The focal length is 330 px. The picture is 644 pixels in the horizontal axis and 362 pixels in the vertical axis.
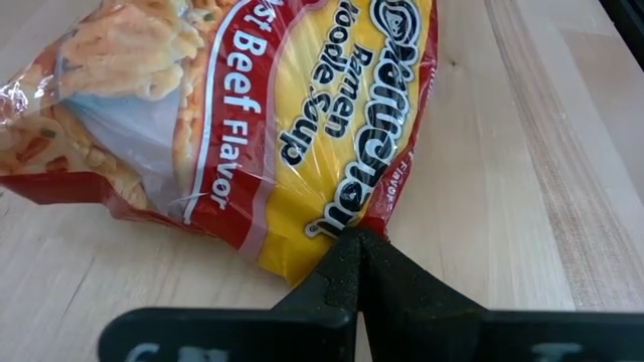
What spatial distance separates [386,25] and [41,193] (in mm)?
120

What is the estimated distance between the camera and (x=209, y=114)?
8.8 cm

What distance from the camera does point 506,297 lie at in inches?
5.02

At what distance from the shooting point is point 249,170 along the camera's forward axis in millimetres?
89

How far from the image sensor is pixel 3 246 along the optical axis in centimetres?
11.8

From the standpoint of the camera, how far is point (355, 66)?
0.333 ft

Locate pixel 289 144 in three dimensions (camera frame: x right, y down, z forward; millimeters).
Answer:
(-10, -11, 93)

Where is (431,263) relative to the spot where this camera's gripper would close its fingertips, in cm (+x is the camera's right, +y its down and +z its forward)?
(3.2, 1.3, 2.1)

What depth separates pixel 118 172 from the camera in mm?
90

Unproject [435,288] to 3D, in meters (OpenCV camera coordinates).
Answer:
(0.022, 0.021, 0.066)

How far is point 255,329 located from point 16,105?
9.6cm

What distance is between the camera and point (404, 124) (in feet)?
0.344

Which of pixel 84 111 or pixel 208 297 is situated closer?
pixel 84 111

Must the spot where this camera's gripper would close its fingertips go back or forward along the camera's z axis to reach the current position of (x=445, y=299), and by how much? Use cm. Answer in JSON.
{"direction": "back", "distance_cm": 4.8}

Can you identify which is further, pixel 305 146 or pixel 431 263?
pixel 431 263

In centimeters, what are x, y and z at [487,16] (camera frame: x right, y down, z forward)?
(10.8, -11.2, 21.4)

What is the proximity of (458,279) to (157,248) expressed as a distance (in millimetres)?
118

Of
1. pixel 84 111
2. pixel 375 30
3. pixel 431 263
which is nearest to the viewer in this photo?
pixel 84 111

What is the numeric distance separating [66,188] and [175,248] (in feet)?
0.138

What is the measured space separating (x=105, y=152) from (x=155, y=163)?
15 mm

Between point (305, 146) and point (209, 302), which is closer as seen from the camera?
point (305, 146)

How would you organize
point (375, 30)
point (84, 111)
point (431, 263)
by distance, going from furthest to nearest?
point (431, 263) > point (375, 30) > point (84, 111)

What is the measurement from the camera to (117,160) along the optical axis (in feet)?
0.290

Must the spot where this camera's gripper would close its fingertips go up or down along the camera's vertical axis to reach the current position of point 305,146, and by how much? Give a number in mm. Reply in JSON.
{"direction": "up", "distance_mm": 30}

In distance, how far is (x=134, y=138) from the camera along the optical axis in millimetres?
85

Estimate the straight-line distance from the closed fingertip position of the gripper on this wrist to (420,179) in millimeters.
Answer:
57

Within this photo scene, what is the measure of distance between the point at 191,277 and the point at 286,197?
2.24 inches
